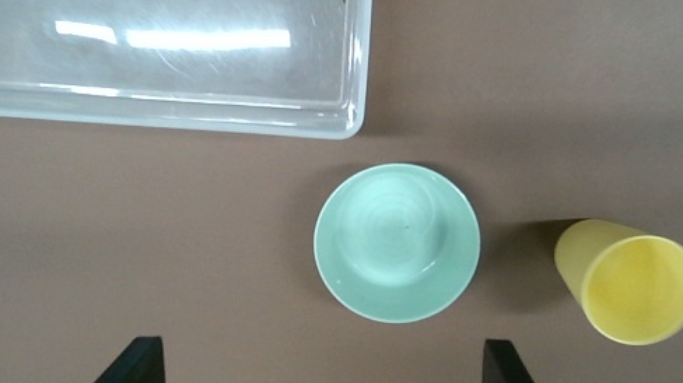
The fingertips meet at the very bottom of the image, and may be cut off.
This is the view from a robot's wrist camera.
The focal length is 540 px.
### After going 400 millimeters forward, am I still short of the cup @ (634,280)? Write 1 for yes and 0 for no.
0

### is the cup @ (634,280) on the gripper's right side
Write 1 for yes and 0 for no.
1

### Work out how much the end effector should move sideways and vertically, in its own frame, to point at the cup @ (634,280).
right 206 millimeters, down 37 millimeters

